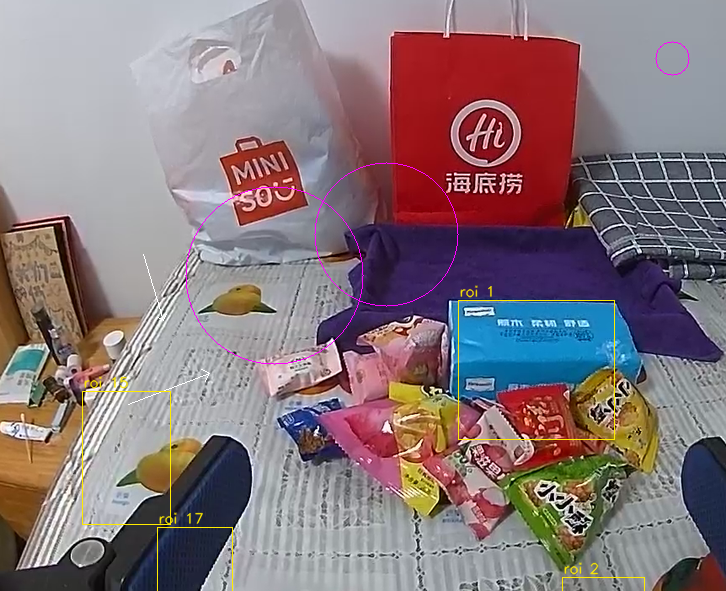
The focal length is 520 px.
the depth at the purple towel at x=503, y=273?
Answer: ~0.59 meters
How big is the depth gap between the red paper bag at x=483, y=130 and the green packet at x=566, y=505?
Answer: ~0.30 meters
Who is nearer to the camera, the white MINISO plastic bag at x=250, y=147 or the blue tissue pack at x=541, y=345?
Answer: the blue tissue pack
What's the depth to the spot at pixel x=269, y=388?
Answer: ~0.44 meters
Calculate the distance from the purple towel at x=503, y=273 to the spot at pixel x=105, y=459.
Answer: ~0.46 meters
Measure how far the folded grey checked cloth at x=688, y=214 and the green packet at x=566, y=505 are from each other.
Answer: ~0.52 meters
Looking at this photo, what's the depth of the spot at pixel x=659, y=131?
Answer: ~0.66 meters
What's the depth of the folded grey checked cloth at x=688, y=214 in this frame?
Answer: ~0.60 meters
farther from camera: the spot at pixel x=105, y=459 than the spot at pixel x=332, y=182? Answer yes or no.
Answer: no
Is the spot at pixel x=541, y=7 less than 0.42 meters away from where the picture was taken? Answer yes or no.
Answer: no
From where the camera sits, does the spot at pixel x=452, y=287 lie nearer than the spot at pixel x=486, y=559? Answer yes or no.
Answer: no
